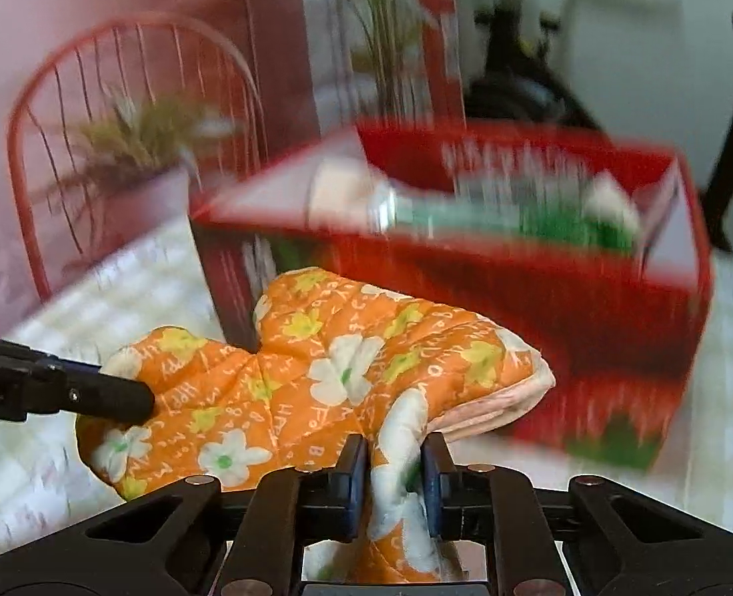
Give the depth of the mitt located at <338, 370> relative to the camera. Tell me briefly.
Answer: 172 mm.
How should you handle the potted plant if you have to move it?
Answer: Grip it by the pot rather than the leaves, and keep it upright so that nothing spills.
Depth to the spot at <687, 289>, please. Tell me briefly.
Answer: About 177 mm.
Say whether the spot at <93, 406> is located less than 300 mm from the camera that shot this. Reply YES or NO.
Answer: YES.
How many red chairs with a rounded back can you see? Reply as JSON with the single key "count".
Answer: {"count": 1}
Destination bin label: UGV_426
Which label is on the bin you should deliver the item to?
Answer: The destination bin is labelled UGV_426.
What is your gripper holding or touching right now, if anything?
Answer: My gripper is holding an orange quilted fabric item with a flower print, which looks like an oven mitt.
